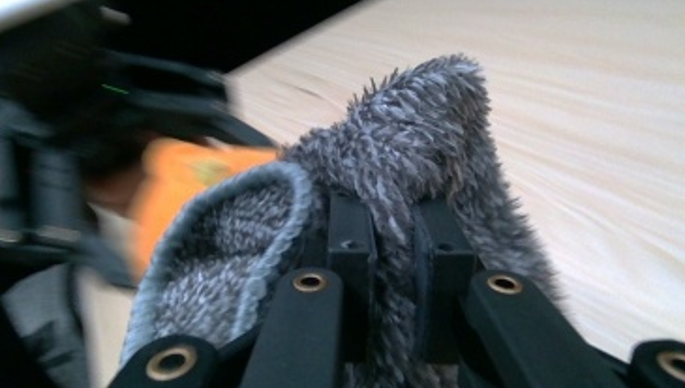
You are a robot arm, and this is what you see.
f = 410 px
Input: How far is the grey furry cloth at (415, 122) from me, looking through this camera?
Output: 3.6 inches
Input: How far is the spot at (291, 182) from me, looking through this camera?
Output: 3.7 inches
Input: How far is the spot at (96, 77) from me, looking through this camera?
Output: 7.7 inches
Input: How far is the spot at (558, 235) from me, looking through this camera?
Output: 8.3 inches
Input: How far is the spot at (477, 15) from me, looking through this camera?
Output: 18.5 inches
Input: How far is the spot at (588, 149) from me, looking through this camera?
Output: 9.9 inches
